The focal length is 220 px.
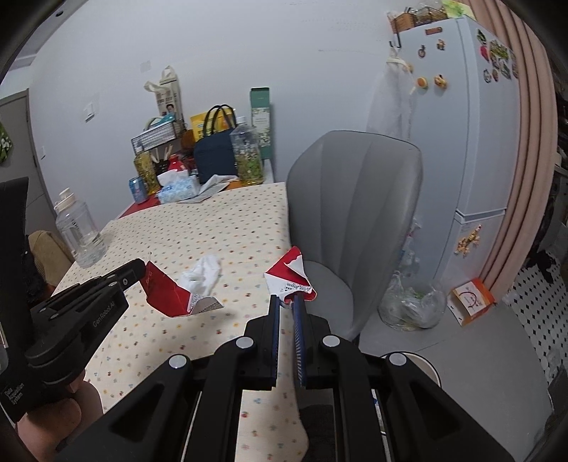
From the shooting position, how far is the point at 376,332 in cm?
95.1

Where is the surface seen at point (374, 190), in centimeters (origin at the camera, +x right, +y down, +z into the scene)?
(23.6, -13.8, 52.1)

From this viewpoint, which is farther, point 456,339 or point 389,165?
point 456,339

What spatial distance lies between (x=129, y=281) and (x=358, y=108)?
117.7cm

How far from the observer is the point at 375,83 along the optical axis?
832 millimetres

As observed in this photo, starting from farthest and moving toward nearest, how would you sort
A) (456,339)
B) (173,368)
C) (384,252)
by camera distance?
(456,339) → (384,252) → (173,368)

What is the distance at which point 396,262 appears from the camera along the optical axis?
0.435 meters

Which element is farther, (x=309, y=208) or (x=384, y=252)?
(x=309, y=208)

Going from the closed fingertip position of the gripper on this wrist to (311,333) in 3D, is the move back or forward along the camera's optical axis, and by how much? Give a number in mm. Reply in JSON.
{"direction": "back", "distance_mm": 42}

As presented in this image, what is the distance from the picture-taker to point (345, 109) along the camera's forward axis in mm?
924

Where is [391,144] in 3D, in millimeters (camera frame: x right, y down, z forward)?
(279, -256, 476)

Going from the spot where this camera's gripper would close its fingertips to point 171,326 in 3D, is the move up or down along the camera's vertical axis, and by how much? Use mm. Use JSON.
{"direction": "down", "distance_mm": 86}

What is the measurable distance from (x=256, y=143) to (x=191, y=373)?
0.685 meters

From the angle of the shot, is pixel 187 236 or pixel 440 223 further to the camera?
pixel 440 223

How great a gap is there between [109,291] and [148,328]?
0.234 m

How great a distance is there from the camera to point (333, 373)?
0.215 feet

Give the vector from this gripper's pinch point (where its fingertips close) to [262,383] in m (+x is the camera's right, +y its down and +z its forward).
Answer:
(-0.009, 0.013, -0.064)

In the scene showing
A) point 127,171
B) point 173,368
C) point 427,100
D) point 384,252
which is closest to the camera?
point 173,368

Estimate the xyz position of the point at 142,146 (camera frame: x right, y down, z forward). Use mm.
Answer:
(-689, -474, 823)

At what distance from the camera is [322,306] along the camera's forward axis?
2.076 ft

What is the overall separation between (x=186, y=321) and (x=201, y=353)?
2.47 inches

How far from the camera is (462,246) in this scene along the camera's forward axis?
0.756m

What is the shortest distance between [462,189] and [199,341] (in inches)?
38.69

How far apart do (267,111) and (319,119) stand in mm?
269

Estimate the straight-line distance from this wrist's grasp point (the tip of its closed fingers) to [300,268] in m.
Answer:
0.046

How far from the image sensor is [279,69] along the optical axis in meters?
0.796

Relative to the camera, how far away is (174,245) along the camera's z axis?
1.506 ft
